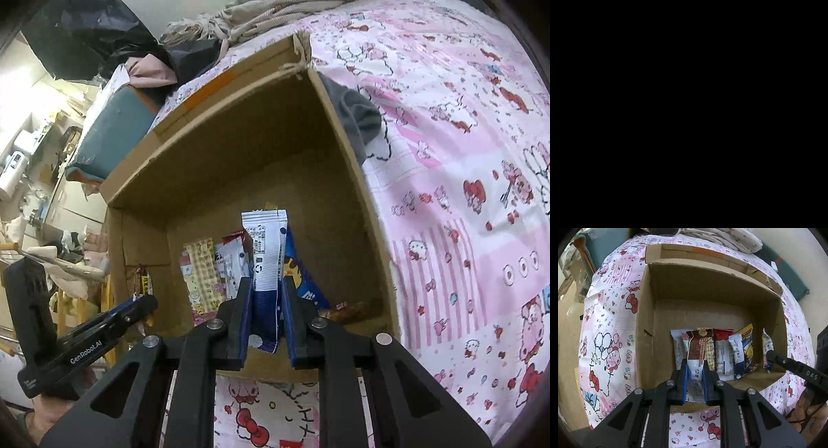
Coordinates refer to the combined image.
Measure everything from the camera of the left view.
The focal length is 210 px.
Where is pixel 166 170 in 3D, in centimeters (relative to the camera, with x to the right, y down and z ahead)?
(-9.9, -5.9, 18.9)

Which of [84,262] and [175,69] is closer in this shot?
[175,69]

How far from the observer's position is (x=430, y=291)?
5.22 inches

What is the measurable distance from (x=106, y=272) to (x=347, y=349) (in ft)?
5.88

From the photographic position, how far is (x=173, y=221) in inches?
11.63

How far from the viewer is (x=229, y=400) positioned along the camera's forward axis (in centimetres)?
19.6

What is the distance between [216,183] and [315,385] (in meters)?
0.24

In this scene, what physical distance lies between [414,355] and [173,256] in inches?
12.55

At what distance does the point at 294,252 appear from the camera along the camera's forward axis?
0.559 ft

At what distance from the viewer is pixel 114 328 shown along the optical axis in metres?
0.12

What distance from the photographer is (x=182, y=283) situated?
277 mm

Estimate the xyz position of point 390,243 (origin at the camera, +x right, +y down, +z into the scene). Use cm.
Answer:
(11.3, 1.3, 17.0)

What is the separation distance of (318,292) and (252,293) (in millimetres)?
84

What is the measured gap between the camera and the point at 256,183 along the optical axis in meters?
0.23

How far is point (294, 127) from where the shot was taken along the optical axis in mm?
166

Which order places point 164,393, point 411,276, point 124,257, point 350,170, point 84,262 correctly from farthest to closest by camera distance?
point 84,262 > point 124,257 > point 411,276 > point 350,170 > point 164,393

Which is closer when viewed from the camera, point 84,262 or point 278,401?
point 278,401
